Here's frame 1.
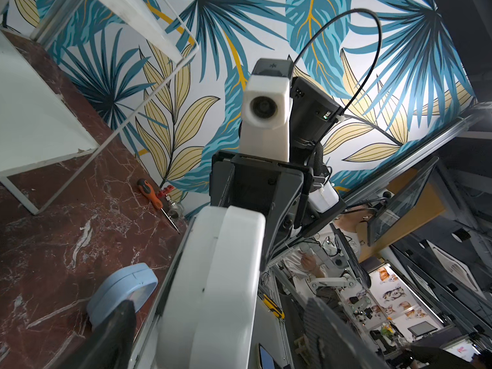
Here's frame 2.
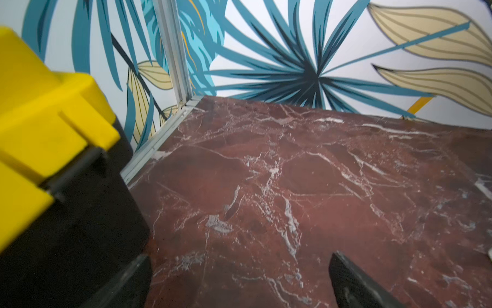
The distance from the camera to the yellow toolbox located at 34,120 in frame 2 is 2.9 inches.
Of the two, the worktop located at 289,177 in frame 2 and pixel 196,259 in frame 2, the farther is the worktop located at 289,177 in frame 2.
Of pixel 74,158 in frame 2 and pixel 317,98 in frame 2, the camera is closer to pixel 74,158 in frame 2.
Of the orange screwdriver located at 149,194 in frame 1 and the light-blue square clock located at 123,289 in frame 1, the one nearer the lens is the light-blue square clock.
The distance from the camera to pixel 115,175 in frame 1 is 21.8 inches.
